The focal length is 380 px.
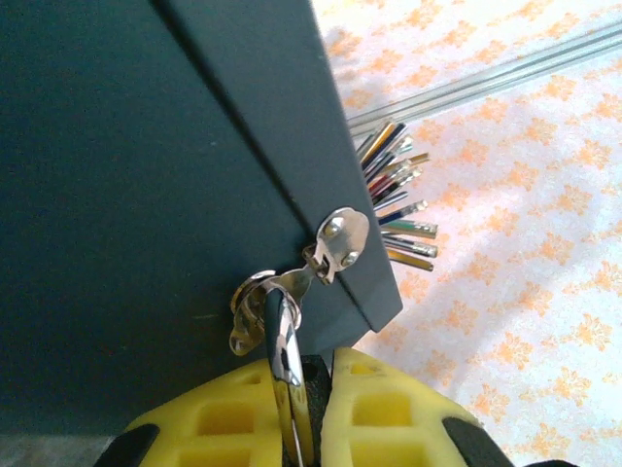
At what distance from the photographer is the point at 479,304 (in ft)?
2.160

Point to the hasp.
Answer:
(335, 244)

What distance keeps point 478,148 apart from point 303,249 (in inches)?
28.99

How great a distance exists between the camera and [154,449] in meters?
0.058

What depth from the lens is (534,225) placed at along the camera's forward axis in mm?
669

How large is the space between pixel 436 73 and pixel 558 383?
1.864ft

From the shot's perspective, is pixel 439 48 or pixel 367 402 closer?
pixel 367 402

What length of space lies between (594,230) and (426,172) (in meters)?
0.297

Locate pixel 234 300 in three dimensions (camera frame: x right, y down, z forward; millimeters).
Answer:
(-16, 15, 85)

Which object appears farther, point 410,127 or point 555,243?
point 410,127

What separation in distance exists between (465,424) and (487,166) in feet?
2.434

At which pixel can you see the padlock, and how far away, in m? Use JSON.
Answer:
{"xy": [280, 342], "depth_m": 0.071}

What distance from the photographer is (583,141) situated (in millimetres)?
681

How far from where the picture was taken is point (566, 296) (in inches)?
24.76

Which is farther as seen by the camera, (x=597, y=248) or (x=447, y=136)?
(x=447, y=136)

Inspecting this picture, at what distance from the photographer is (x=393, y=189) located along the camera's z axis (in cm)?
29.7

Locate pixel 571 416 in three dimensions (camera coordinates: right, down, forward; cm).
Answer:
(41.1, 28.2, 58.6)

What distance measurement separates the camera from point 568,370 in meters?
0.602

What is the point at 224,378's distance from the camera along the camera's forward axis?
7.9cm
